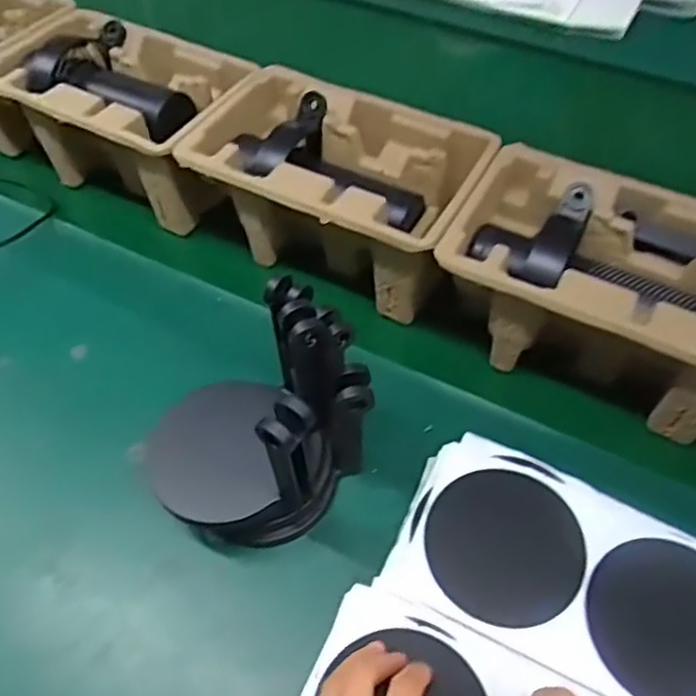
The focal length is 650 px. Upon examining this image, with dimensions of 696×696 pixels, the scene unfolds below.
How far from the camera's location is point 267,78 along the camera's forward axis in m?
0.571

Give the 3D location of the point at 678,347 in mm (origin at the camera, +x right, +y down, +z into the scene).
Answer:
(199, 0, 389)

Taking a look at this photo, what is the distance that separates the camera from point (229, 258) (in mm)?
605

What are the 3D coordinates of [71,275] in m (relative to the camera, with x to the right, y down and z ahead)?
(-0.233, -0.061, 0.546)

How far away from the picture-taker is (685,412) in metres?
0.438

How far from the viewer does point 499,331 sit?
476 mm

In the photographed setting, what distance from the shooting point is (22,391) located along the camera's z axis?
49.1cm

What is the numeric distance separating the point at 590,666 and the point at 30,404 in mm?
414

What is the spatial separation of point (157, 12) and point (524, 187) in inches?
44.94

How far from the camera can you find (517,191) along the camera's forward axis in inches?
20.08

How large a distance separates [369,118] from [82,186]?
297 mm

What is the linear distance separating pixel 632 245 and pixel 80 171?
0.505 m

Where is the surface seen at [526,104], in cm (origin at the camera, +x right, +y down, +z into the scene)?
(26.9, -36.6, 97.3)

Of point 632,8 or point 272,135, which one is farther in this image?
point 632,8

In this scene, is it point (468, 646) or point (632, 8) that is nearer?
point (468, 646)

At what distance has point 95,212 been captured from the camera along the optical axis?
627 millimetres

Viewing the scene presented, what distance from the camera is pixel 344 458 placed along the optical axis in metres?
0.436

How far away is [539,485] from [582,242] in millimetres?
187

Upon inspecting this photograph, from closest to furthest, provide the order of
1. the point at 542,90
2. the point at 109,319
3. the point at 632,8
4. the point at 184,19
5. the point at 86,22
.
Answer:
the point at 109,319 < the point at 86,22 < the point at 632,8 < the point at 542,90 < the point at 184,19

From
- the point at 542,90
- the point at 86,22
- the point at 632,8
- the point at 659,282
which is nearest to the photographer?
the point at 659,282

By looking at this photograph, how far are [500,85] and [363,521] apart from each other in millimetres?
803

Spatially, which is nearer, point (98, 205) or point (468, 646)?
point (468, 646)

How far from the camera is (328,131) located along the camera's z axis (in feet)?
1.772
